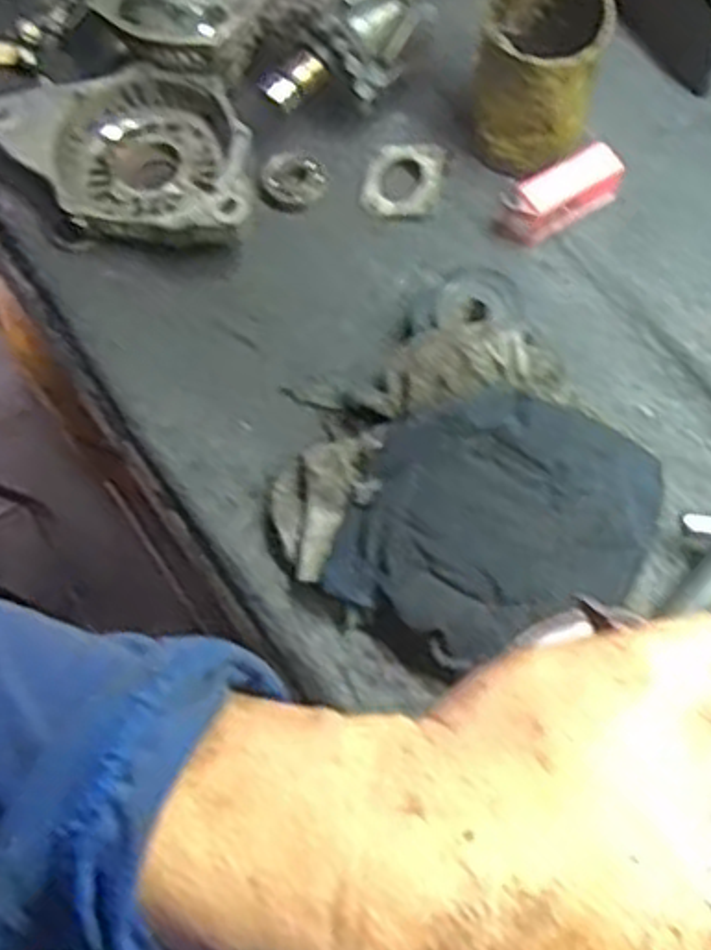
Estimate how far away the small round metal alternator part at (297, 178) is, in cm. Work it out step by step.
Endpoints: (258, 181), (328, 181)
True size ≈ 4.4 cm
Size in pixels = 328 - 258 = 70 px
Focal length ≈ 1120 px
Depth = focal length * true size / size in pixels = 1120 * 4.4 / 70 = 70.4 cm
